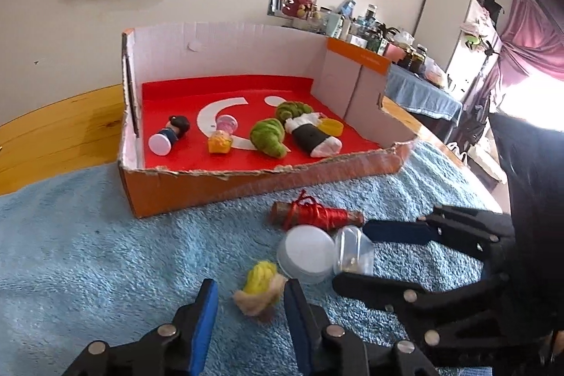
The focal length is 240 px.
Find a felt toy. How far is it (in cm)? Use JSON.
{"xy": [262, 289], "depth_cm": 12.6}
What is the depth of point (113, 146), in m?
0.216
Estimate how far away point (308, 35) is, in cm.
26.3
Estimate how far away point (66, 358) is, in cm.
9.1
